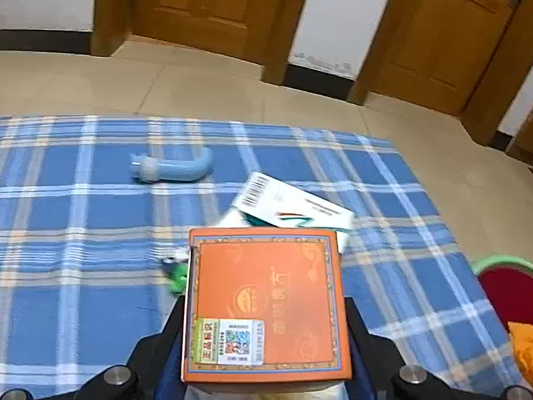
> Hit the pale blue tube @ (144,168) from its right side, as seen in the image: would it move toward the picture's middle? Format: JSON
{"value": "no"}
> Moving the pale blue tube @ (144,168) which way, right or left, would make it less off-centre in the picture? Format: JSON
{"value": "right"}
